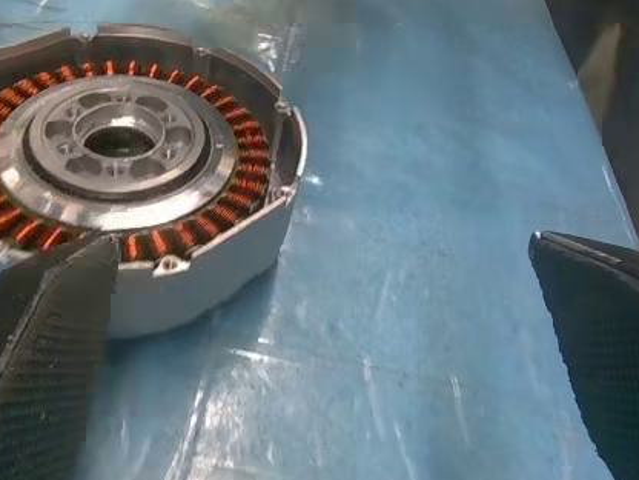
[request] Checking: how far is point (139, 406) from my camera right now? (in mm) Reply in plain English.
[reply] 134 mm, roughly.
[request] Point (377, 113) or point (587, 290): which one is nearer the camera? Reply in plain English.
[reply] point (587, 290)
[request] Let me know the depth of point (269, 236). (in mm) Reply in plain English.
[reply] I'd estimate 143 mm.
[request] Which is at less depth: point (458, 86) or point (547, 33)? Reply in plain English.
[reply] Point (458, 86) is the nearer one.
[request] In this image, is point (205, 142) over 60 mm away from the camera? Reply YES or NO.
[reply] YES.
